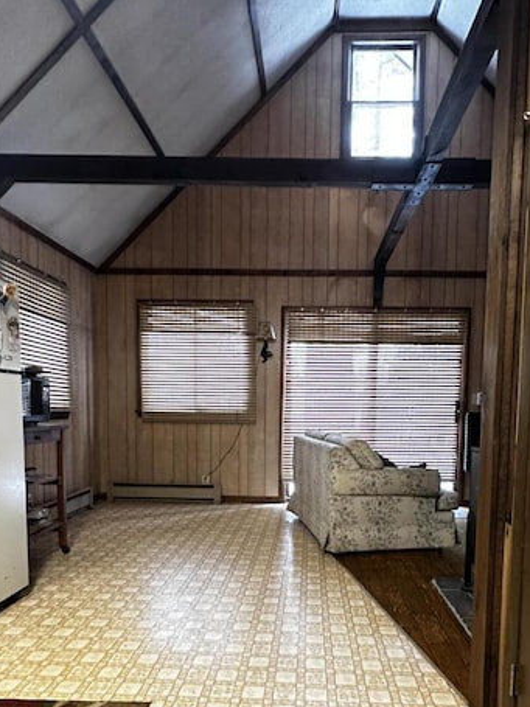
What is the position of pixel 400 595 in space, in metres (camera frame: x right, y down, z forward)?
(0.75, 1.34, 2.76)

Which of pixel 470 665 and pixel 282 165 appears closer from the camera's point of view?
pixel 470 665

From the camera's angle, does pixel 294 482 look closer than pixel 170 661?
No

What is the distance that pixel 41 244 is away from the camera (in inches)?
202

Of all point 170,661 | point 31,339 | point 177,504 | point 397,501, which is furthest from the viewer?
point 177,504

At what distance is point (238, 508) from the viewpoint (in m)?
5.50

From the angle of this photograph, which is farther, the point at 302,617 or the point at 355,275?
the point at 355,275

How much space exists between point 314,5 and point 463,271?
2.86 metres

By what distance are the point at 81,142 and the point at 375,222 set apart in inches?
122

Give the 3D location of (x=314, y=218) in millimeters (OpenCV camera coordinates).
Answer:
(558, -1382, 6220)

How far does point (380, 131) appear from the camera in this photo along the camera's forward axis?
6.41 meters

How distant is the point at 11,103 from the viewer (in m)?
3.72

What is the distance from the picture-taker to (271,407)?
19.7 ft

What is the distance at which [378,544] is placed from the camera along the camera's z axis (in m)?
3.69

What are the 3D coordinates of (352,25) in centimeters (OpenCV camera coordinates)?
(95, -336, 645)

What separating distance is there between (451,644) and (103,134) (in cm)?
424

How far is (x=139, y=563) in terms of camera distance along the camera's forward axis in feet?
11.3

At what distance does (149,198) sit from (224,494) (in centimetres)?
317

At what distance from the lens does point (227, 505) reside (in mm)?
5705

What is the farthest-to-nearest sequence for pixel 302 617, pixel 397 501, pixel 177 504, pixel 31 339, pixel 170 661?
1. pixel 177 504
2. pixel 31 339
3. pixel 397 501
4. pixel 302 617
5. pixel 170 661

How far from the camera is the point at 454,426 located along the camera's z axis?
5.91 meters

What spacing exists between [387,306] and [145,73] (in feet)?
10.4

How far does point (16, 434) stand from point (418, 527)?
270 cm
